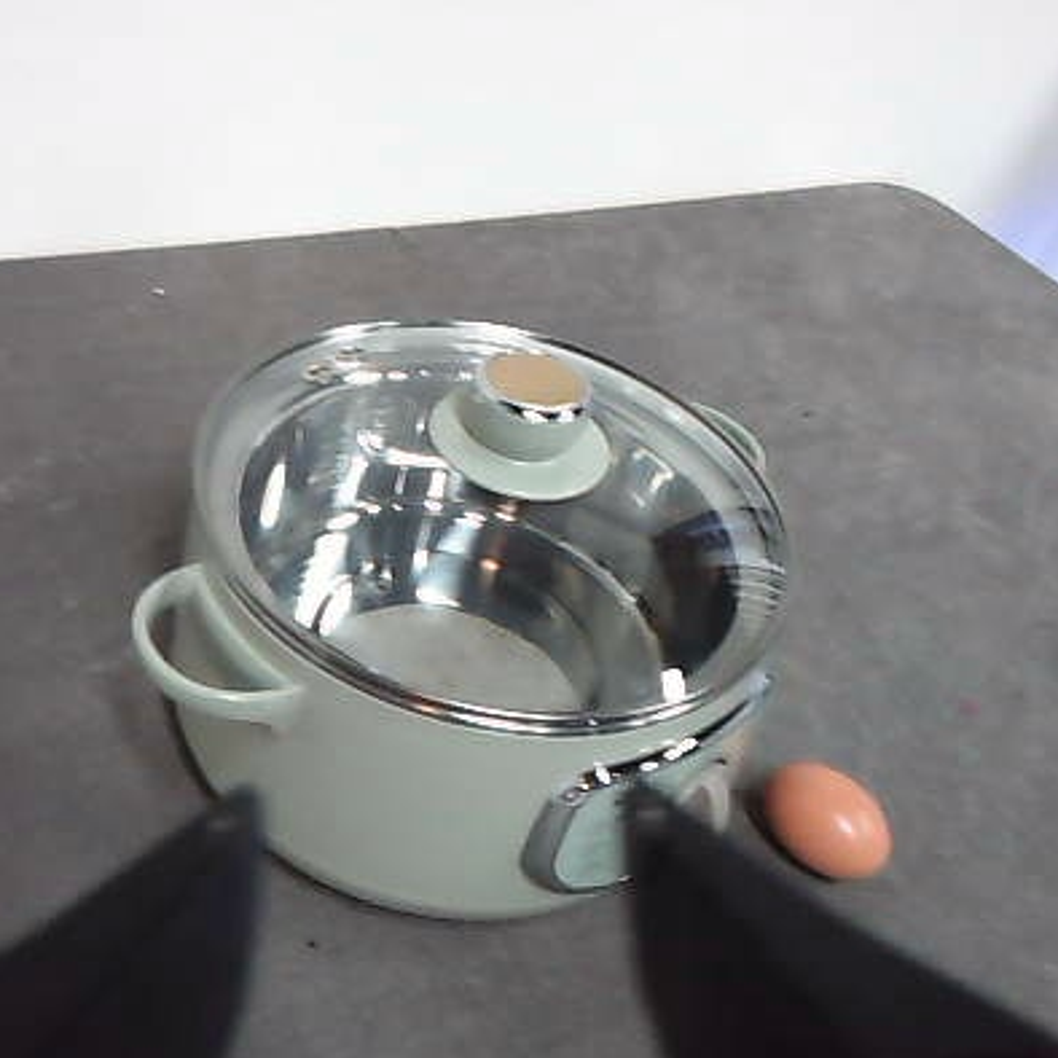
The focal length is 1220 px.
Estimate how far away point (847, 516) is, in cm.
74.6
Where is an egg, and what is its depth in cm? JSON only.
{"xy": [825, 817], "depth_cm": 52.2}
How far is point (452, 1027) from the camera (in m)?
0.462
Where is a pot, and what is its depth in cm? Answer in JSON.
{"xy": [479, 586], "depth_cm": 59.7}
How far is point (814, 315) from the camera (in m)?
0.931
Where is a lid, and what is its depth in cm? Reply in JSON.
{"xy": [514, 541], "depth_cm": 58.4}
